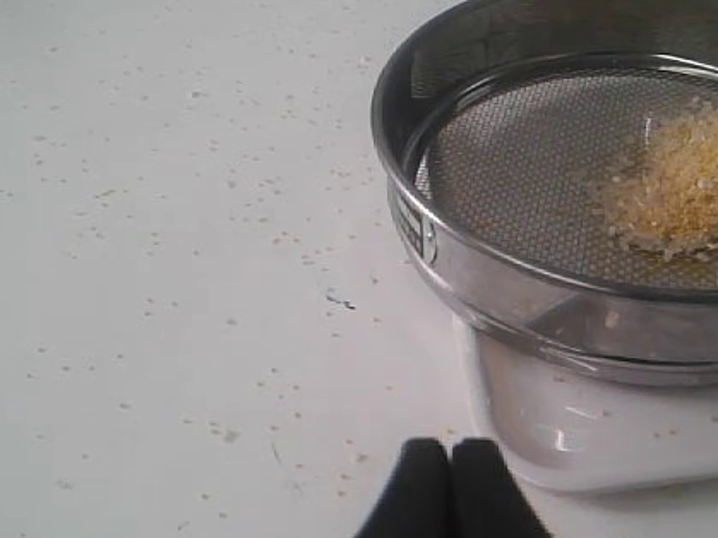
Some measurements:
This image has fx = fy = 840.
> If the sieve were dragged vertically to the bottom of the photo, would the bottom-right quarter contain it?
yes
> Which vertical edge of the frame is the closest one to the sieve, left or right?
right
